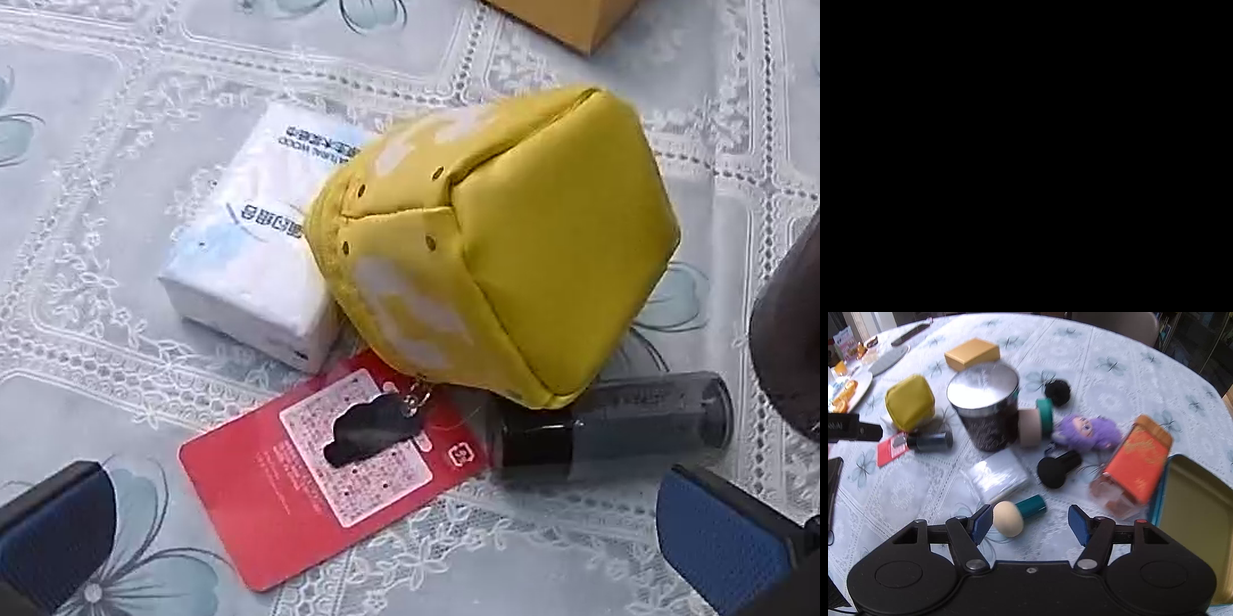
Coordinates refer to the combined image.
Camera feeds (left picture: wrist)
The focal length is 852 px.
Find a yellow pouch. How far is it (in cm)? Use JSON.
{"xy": [503, 245], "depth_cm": 18.7}
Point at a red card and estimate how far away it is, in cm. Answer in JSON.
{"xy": [325, 478], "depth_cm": 24.3}
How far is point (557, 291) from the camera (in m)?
0.195
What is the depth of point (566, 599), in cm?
22.8
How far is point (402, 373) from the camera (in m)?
0.260
